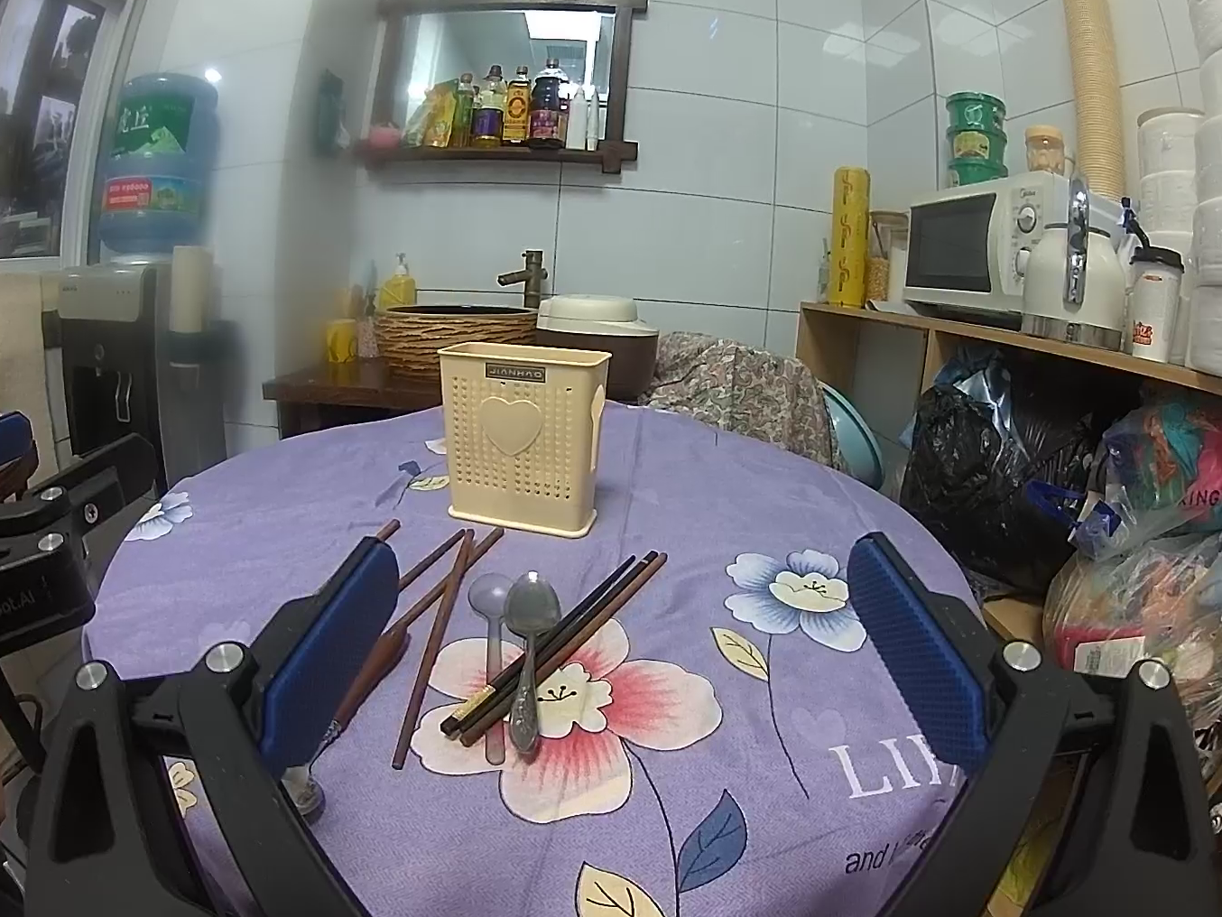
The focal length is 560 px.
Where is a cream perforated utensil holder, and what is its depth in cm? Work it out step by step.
Pixel: (520, 410)
Opposite edges: (446, 431), (598, 445)
Apparent size = √((598 − 446)² + (445 − 431)²) = 153 px
Physical size ≈ 13.5 cm
Distance = focal length × physical size ÷ apparent size = 560 × 13.5 ÷ 153 = 49.4 cm
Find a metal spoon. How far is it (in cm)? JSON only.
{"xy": [534, 609], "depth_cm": 32.9}
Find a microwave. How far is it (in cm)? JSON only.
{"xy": [971, 238], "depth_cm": 87.1}
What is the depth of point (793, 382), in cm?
106.8
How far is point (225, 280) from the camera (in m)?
1.001
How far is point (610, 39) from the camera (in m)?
1.347
